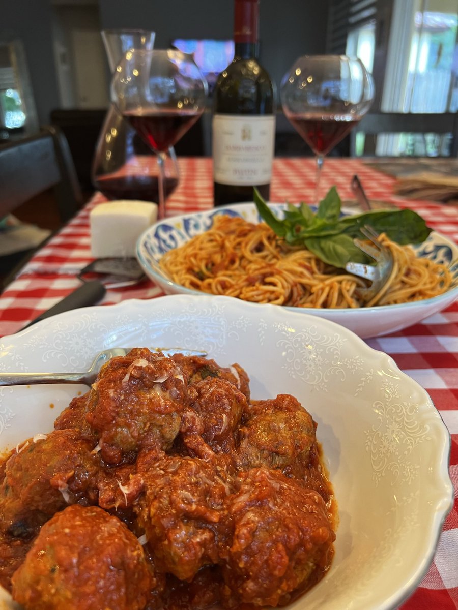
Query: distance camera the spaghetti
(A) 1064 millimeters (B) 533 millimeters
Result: B
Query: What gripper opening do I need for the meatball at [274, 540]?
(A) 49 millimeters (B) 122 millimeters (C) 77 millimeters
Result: A
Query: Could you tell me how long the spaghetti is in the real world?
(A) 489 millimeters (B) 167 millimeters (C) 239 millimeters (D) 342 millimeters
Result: C
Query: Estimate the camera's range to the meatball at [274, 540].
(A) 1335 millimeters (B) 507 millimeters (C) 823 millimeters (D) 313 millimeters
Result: D
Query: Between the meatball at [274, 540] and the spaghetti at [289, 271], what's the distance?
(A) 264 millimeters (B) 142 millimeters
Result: A
